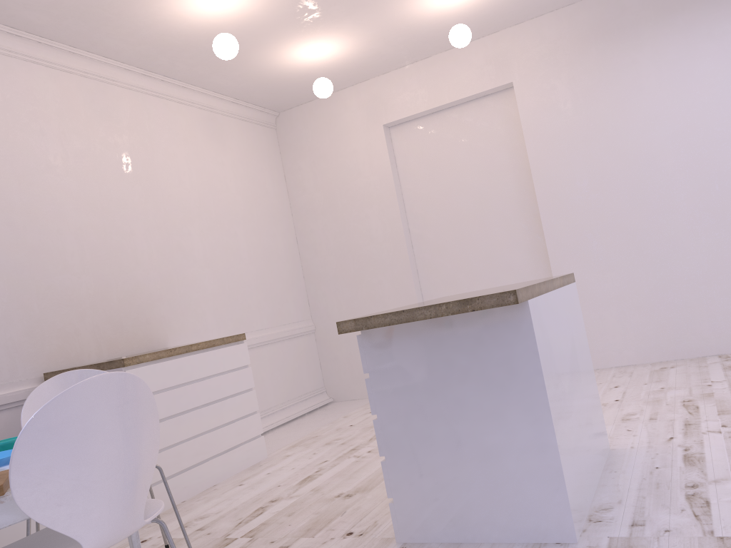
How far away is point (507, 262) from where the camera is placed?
556cm

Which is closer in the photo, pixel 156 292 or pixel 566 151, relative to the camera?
pixel 156 292

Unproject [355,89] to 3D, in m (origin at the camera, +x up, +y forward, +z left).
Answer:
(1.74, 5.98, 0.09)

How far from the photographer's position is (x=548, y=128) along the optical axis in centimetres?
521

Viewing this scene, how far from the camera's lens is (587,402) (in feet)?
8.81

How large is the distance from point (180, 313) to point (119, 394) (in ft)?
10.7

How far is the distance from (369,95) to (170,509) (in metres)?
4.02

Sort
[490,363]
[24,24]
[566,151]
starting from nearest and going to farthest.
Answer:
1. [490,363]
2. [24,24]
3. [566,151]

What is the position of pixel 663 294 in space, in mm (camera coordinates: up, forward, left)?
(-157, 4889, -2302)

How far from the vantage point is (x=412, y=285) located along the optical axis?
5823mm

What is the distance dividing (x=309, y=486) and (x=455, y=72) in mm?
3798

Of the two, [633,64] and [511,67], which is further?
[511,67]

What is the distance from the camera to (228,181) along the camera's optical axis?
5560 mm

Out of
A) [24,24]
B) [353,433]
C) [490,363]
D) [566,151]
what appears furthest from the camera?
[566,151]

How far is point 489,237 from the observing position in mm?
5618

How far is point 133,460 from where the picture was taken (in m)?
1.59

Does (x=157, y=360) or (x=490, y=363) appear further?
(x=157, y=360)

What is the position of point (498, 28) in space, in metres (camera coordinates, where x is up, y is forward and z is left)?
(2.06, 5.30, -1.11)

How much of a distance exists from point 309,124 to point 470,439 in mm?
4622

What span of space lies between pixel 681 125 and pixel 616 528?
367 centimetres

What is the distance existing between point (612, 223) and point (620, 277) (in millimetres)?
435

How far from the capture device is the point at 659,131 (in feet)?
15.9

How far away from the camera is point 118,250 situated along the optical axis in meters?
4.33
